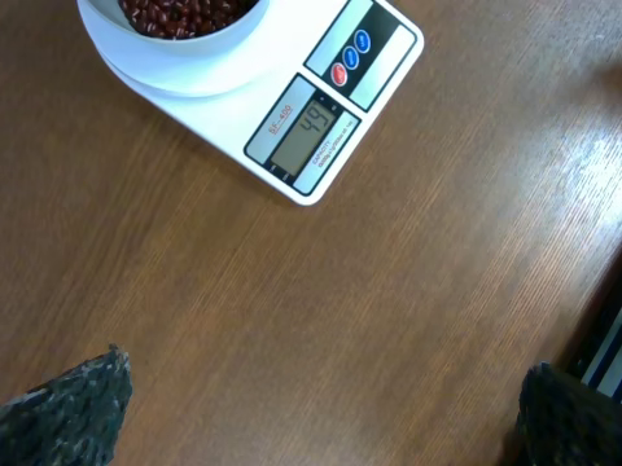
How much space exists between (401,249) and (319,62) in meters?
0.14

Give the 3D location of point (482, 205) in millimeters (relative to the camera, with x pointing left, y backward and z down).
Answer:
(-129, -310, -21)

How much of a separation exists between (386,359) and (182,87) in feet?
0.77

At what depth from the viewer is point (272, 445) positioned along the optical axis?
307 mm

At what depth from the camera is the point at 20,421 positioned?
0.07 meters

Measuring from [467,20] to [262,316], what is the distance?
0.27m

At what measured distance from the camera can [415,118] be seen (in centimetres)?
31.1

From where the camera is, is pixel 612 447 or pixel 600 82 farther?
pixel 600 82

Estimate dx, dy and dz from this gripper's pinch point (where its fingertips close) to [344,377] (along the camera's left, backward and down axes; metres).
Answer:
(-0.021, -0.213, 0.072)

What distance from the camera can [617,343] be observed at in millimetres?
289

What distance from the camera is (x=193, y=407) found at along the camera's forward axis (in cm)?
30.8

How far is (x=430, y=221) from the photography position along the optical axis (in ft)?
1.02

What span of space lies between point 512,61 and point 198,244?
10.74 inches

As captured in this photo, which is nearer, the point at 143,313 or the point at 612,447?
the point at 612,447

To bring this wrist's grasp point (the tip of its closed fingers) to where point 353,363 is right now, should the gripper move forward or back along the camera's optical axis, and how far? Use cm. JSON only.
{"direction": "forward", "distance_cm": 21.3}

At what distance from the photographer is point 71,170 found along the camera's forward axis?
31.3 centimetres

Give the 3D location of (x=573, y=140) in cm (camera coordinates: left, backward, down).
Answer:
(-20.1, -31.0, -7.1)

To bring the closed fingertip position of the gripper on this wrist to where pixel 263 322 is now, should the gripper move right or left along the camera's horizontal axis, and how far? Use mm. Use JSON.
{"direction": "left", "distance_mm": 38}

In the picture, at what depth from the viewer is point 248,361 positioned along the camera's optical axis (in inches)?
12.14

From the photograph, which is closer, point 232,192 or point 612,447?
point 612,447

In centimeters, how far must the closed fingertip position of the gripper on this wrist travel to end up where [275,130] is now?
22.4

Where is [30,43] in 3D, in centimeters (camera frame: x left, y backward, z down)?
(20.4, -31.5, -13.8)

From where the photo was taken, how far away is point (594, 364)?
0.948 ft

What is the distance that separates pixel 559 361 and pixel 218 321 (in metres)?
0.26

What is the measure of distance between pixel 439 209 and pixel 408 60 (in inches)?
4.33
